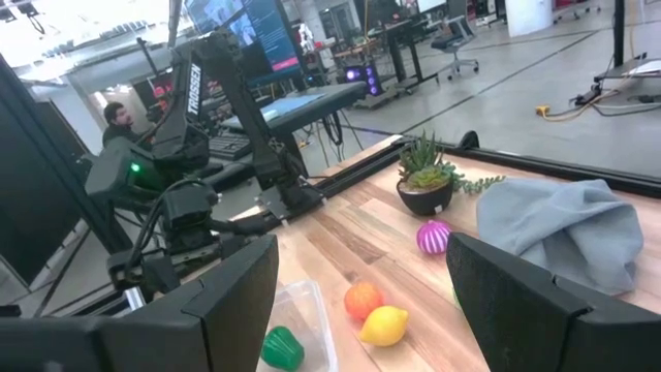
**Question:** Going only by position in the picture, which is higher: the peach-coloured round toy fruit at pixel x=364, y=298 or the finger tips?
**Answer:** The finger tips.

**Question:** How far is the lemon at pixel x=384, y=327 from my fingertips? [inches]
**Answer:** 12.5 inches.

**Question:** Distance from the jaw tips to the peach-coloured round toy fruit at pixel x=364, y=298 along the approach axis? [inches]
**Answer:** 10.5 inches.

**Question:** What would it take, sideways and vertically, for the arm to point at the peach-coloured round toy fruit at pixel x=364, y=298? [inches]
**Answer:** 1.2 inches right and 9.2 inches down.

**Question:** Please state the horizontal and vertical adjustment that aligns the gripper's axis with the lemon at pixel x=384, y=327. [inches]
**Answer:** 2.0 inches right and 9.1 inches down.

